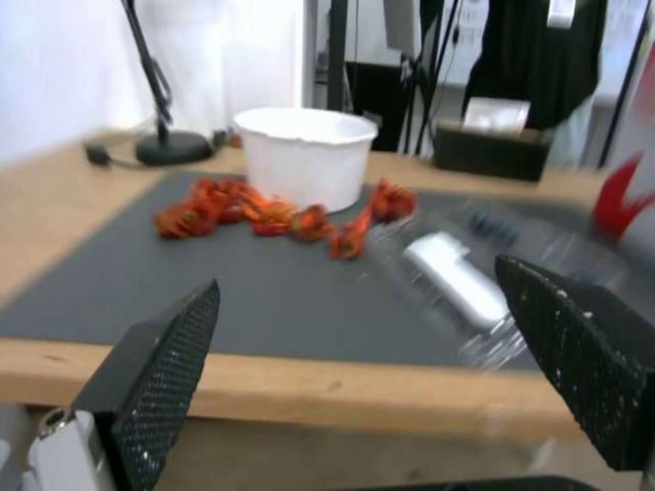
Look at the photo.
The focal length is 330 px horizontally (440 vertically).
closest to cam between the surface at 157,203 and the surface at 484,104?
The surface at 157,203.

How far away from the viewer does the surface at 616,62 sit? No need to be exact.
Around 258 cm.

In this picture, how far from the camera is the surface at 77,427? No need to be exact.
Around 6 cm.

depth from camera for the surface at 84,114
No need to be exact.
Around 84 cm.

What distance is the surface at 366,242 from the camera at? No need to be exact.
Around 44 cm.

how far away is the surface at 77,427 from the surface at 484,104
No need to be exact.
Around 85 cm.

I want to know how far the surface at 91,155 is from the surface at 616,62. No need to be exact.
Around 350 cm.

